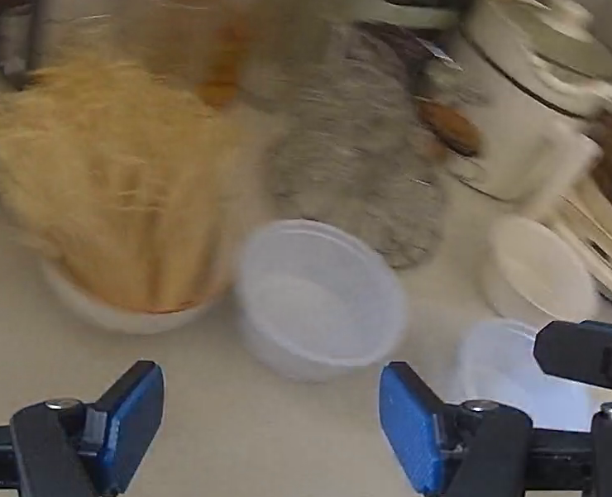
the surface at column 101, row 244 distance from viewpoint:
12 in.
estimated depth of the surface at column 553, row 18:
22 in.
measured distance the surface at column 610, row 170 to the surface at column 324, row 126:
15 in.
